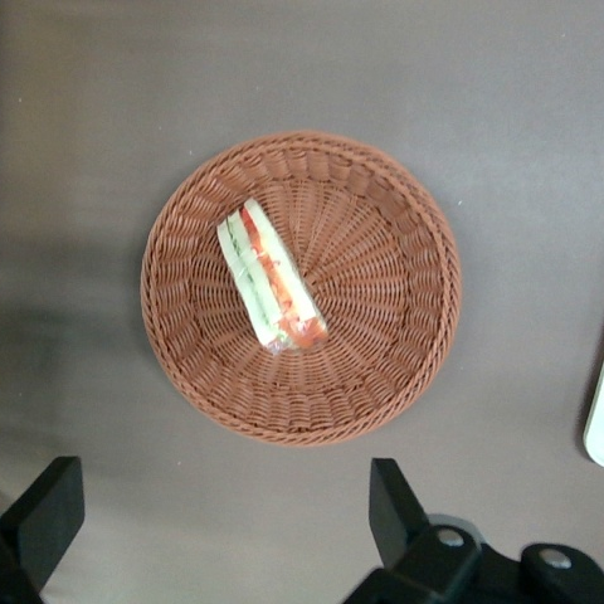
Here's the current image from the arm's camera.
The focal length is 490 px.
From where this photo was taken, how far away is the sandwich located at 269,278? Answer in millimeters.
The camera is 405mm from the sandwich located at 269,278.
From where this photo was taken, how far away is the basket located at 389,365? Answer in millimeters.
The camera is 485mm from the basket located at 389,365.
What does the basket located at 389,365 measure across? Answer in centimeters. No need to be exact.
Something like 29cm.
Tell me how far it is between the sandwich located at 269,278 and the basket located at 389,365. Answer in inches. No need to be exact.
The distance is about 6in.
